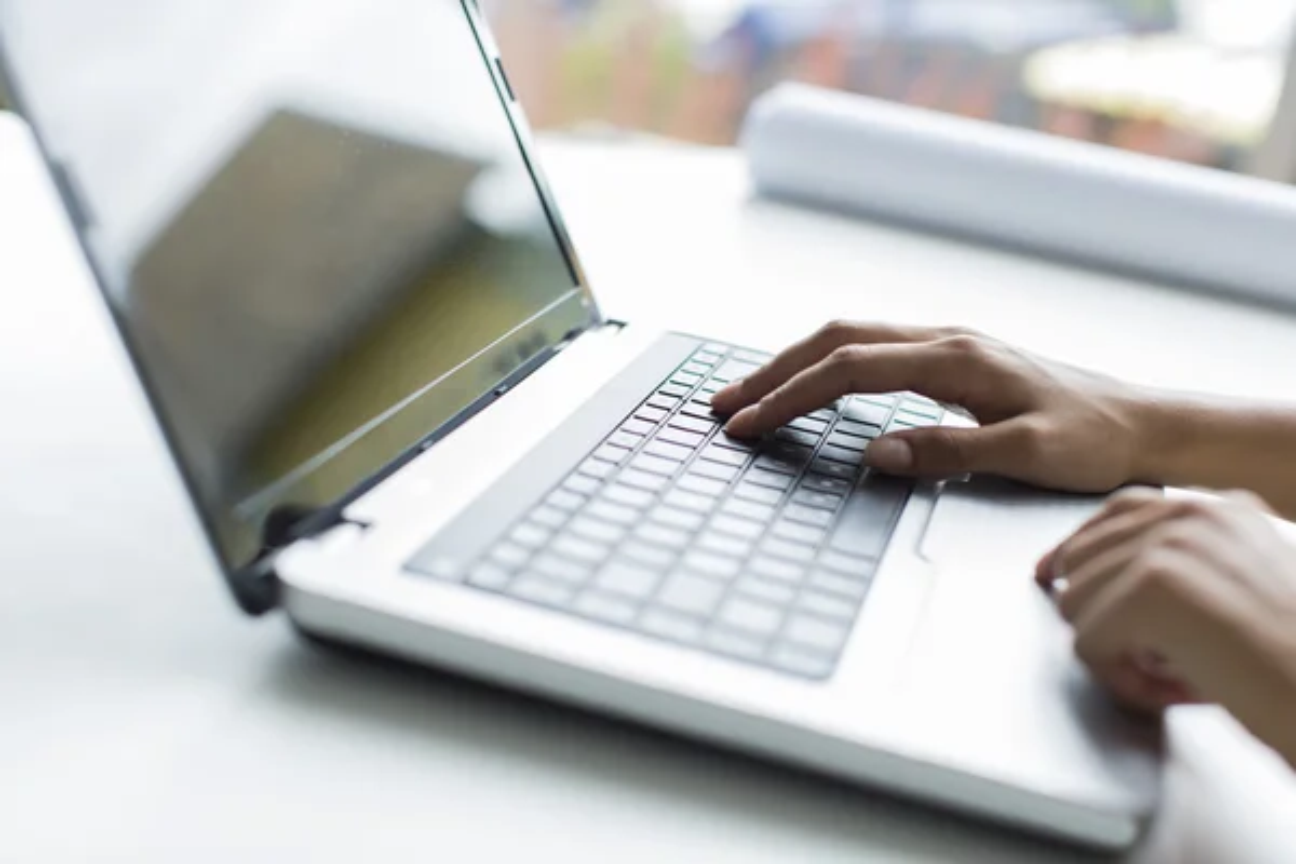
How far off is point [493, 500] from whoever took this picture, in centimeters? around 76.0 cm
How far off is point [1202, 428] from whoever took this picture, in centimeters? around 89.7 cm
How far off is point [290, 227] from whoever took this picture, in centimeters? around 78.0 cm
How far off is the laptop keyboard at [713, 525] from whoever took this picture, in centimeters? around 76.3 cm
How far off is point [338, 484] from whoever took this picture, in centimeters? around 75.0 cm
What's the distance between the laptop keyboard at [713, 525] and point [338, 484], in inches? around 6.0 in
